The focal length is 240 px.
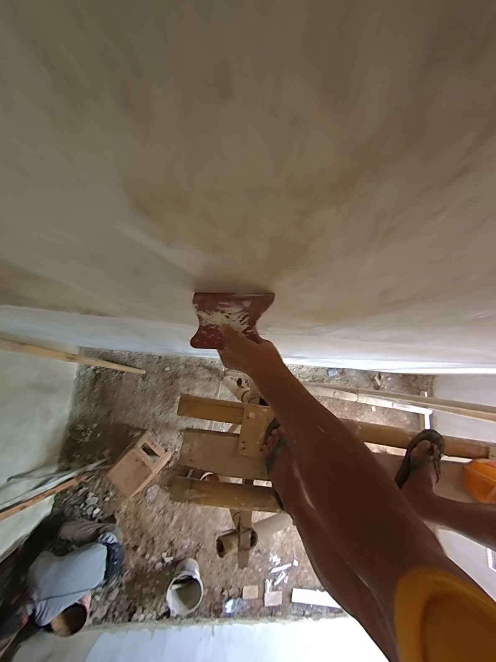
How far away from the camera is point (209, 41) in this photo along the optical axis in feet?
0.421

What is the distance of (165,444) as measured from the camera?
2.421 m

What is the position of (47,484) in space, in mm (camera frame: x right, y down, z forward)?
(-1473, 1126, 1796)

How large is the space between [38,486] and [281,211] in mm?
2450

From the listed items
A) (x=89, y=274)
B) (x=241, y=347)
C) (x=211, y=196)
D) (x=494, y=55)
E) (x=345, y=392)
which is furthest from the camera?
(x=345, y=392)

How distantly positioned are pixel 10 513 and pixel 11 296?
6.160 ft

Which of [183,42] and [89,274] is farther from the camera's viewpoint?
[89,274]

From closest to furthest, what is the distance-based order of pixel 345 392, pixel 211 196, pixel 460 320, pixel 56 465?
pixel 211 196 → pixel 460 320 → pixel 345 392 → pixel 56 465

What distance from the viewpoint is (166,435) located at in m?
2.469

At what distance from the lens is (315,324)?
74.7 centimetres

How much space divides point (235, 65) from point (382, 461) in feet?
3.319

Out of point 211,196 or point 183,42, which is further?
point 211,196

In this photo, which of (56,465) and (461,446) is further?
(56,465)

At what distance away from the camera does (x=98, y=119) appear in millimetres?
173

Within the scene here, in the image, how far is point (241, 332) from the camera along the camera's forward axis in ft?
1.480

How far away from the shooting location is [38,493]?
5.677 feet

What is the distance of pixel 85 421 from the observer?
2.318 m

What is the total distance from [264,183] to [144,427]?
2722 millimetres

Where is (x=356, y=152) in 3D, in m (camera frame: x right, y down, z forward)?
(0.081, -0.133, 0.182)

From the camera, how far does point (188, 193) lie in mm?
238

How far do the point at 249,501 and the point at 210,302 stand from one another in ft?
2.106

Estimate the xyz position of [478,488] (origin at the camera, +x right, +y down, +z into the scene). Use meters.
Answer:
(0.735, 0.504, 0.780)

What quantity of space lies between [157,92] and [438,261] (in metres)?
0.366
